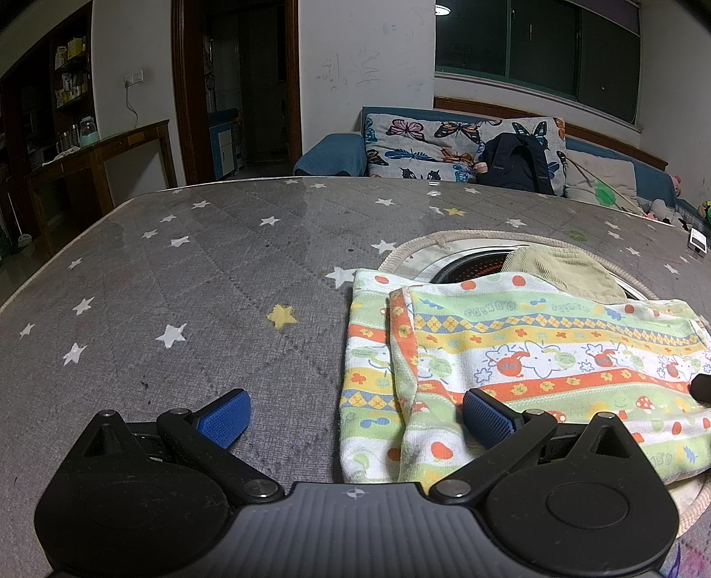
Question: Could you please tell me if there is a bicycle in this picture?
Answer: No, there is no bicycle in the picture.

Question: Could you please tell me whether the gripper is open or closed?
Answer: The gripper is open, with its two fingers apart.

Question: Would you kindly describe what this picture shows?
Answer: A black gripper with blue pads is in front of a folded, colourful patterned cloth on a grey surface with stars, with a blue sofa, butterfly-print cushions and a wooden desk in the room behind.

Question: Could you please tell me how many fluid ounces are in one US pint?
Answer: There are 16 US fluid ounces in one US pint.

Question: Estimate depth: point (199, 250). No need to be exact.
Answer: 28 centimetres

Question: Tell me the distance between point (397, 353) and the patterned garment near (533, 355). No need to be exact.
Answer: 7 centimetres

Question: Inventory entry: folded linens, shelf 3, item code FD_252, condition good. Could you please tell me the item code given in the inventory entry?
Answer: The item code is FD_252.

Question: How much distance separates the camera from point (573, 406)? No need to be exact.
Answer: 12 centimetres

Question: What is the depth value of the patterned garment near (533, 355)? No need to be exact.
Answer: 15 centimetres

